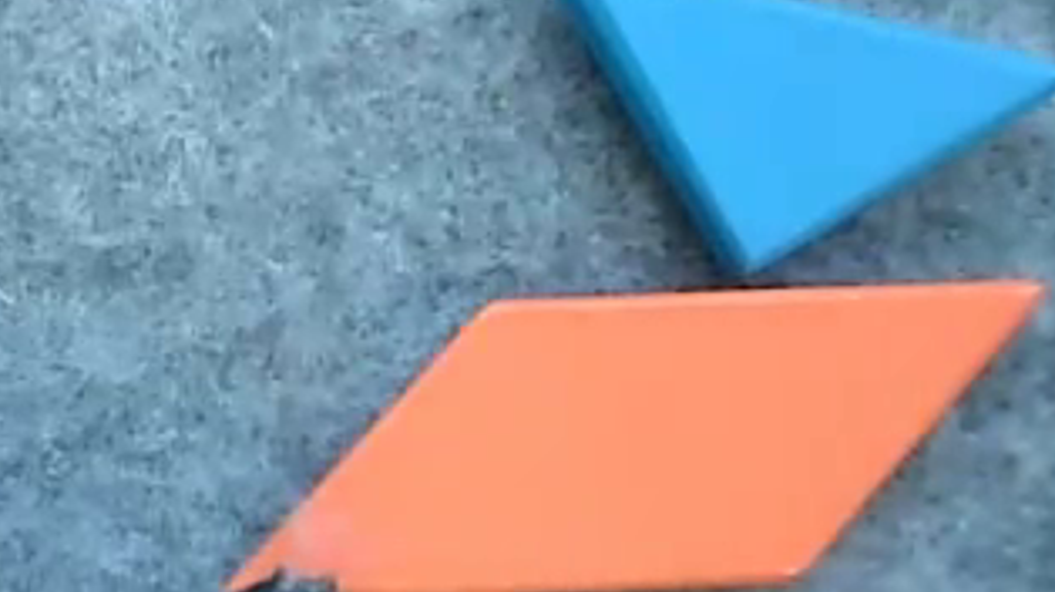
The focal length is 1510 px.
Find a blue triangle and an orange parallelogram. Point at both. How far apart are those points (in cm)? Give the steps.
Blue triangle: at (791, 99), depth ≈ 13.0 cm
Orange parallelogram: at (653, 442), depth ≈ 12.7 cm
Difference across the image ≈ 3.2 cm
Depth difference = 13.0 − 12.7 = 0.3 cm
Straight-line distance = √(difference across the image² + depth difference²) = √(3.2² + 0.3²) = 3.2 cm
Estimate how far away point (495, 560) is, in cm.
12.6
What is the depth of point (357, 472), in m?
0.127
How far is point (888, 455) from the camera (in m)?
0.127
